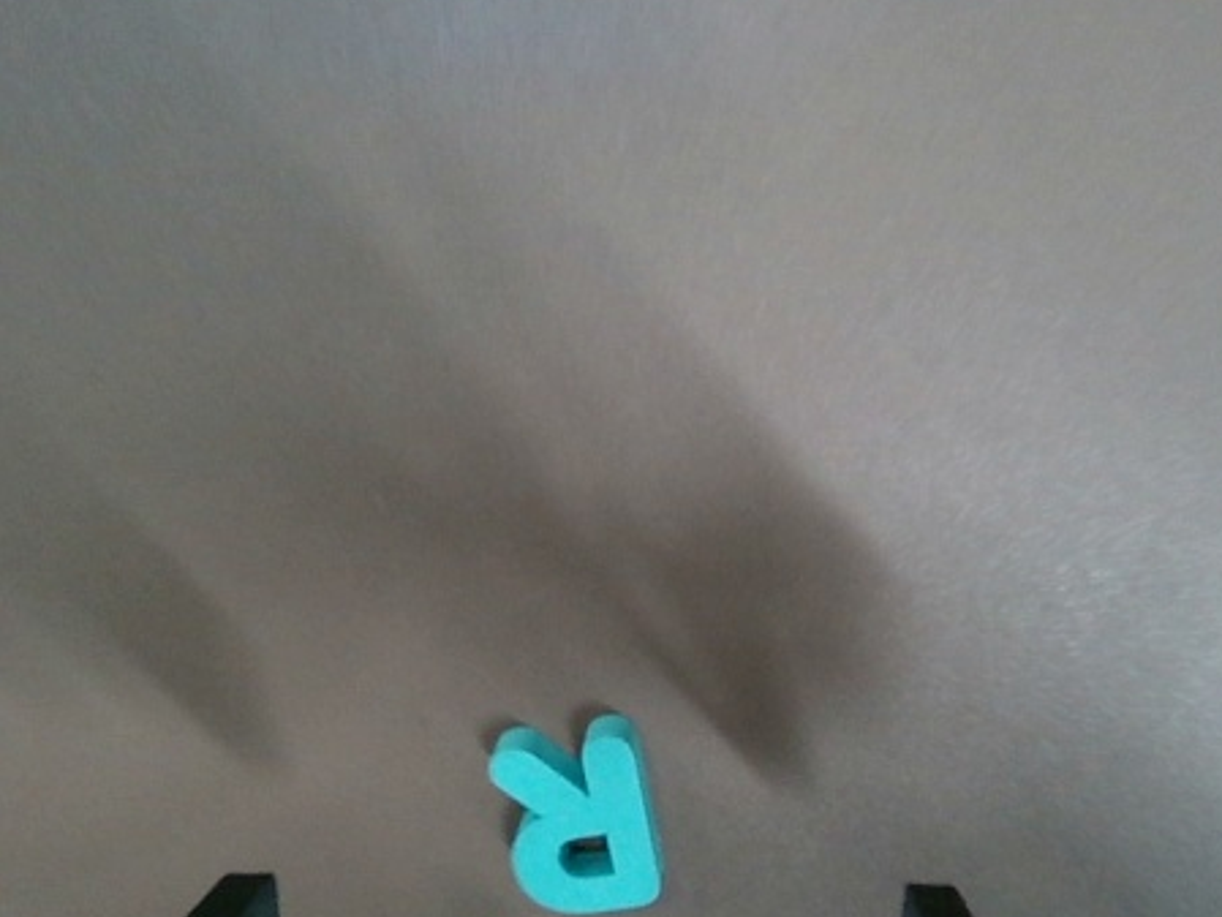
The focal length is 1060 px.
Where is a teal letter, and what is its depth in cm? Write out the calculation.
Position in the image: (586, 858)
Edges: (562, 748), (595, 913)
Size in pixels = √((595 - 562)² + (913 - 748)²) = 168 px
Actual size ≈ 3.0 cm
Depth = focal length · actual size / size in pixels = 1060 · 3.0 / 168 = 18.9 cm
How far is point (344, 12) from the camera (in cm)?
15.6
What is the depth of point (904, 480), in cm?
17.2
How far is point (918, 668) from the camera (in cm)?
18.0
